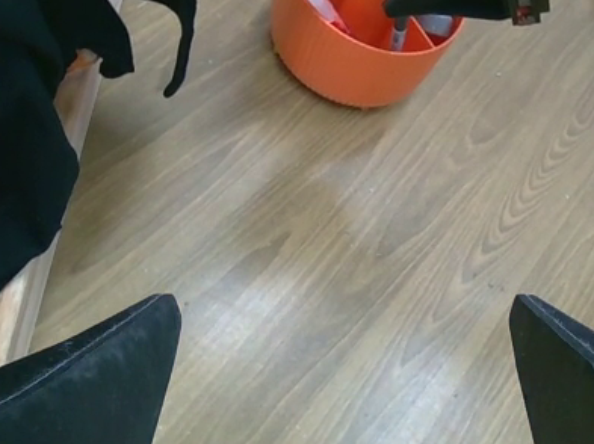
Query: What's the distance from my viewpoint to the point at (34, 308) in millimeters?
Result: 377
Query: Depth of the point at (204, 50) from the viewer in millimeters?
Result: 501
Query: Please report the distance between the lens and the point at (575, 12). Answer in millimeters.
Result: 647
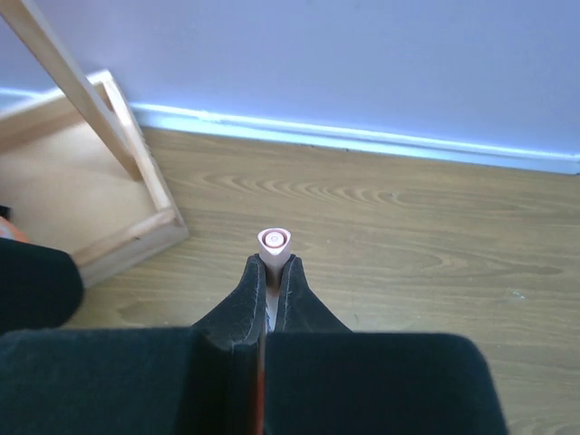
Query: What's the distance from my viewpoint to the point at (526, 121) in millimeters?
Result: 422
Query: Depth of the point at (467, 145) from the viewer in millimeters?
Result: 467
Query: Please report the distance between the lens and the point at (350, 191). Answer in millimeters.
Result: 436
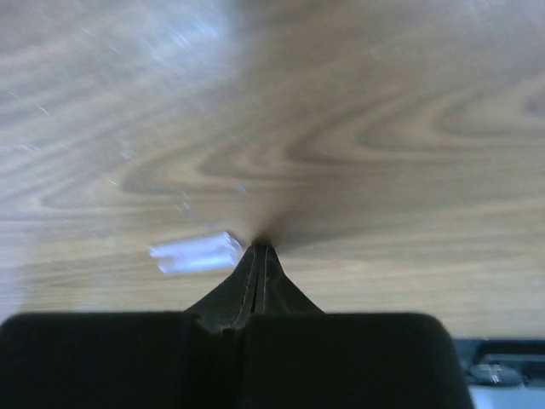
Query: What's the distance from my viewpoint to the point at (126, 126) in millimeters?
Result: 98
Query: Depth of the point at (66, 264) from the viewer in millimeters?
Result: 193
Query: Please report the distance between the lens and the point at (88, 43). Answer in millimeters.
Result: 78
